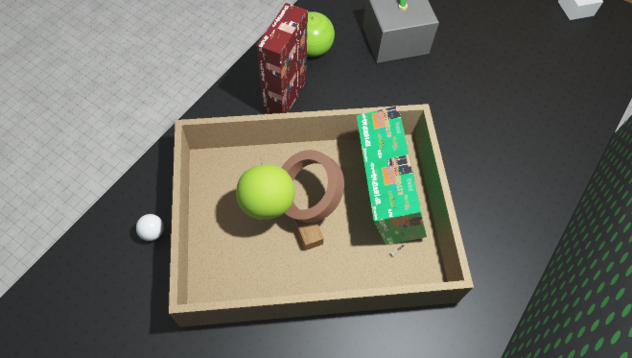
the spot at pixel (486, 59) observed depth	1.000 m
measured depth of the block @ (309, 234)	0.792 m
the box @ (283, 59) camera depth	0.791 m
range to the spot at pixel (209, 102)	0.933 m
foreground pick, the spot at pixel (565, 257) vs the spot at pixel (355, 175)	the spot at pixel (355, 175)
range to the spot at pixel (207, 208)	0.832 m
